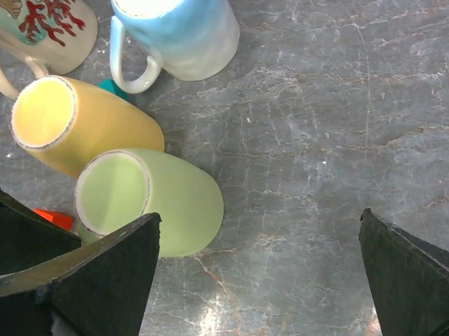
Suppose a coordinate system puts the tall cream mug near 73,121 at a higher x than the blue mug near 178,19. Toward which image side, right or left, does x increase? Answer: left
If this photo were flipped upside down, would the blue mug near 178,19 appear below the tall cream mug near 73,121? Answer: yes
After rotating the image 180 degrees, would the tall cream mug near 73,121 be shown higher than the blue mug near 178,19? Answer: yes
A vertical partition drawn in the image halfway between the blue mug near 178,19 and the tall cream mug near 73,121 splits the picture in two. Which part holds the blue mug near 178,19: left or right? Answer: right
